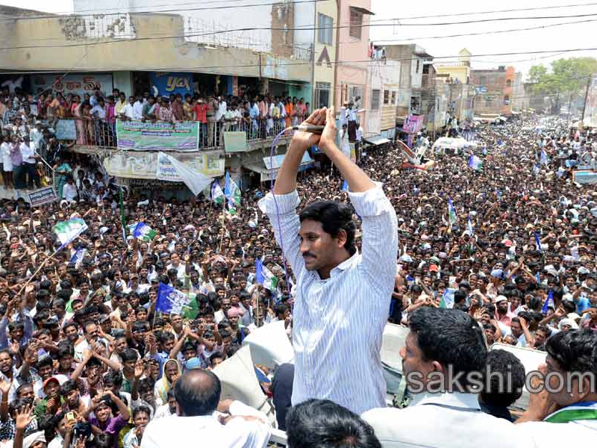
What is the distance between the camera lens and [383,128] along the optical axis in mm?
30164

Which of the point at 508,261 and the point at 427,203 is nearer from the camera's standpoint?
the point at 508,261

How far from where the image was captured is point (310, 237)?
1868 millimetres

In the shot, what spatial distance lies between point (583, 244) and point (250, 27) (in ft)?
55.4

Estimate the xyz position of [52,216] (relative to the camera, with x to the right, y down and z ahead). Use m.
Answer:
(-5.64, -0.16, 11.24)

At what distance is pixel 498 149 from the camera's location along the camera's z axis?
3423 cm

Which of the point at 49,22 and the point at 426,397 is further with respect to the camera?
the point at 49,22

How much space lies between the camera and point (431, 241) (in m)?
9.86

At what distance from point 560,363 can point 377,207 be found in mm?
890

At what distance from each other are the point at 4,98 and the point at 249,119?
24.7 feet

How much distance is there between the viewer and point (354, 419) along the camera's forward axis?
1.39 m

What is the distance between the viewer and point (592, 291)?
650 cm

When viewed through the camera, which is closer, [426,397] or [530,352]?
[426,397]

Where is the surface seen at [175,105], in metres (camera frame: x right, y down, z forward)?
(-3.54, -3.41, 14.11)

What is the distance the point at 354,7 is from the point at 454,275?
18865mm

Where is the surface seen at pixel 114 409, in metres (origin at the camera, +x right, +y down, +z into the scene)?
(-1.52, 1.53, 4.05)

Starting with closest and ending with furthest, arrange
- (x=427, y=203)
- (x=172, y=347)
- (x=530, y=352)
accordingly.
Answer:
(x=530, y=352) → (x=172, y=347) → (x=427, y=203)

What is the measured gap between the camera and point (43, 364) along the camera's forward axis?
4.45 m

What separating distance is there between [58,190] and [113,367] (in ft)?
38.7

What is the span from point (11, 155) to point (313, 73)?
12.0 meters

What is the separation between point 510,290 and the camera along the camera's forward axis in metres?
6.29

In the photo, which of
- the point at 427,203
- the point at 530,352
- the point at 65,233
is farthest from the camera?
the point at 427,203

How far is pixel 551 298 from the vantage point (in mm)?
6690
